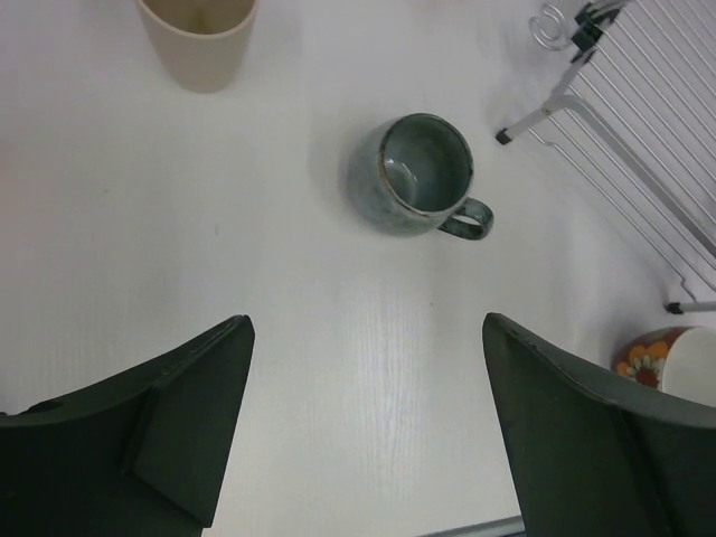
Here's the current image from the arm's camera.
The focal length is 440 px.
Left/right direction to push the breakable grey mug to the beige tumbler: left.
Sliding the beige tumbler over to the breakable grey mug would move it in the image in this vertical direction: down.
